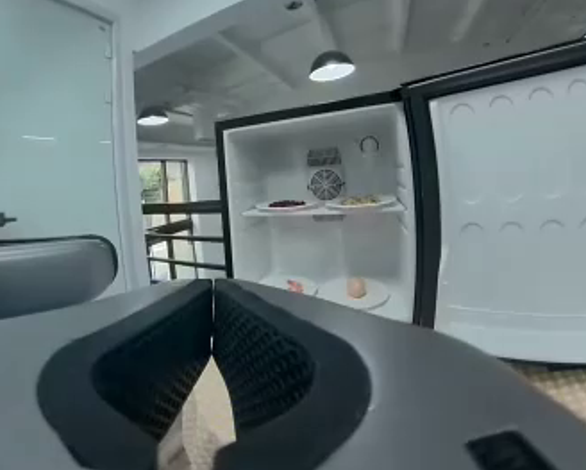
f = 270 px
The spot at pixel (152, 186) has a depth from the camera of 4.18 m.
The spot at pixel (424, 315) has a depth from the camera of 0.50 m.
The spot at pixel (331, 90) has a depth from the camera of 4.55 m.
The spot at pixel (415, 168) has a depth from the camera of 0.46 m.
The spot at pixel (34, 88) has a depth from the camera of 0.83 m.
